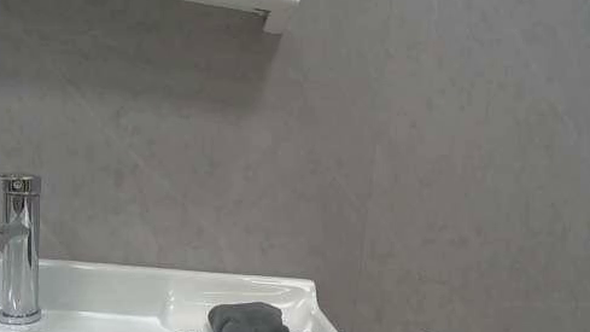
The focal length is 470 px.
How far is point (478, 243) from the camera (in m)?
0.80
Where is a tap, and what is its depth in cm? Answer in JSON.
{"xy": [16, 238], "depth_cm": 57.3}
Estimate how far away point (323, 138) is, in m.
0.73
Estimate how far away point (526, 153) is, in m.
0.79
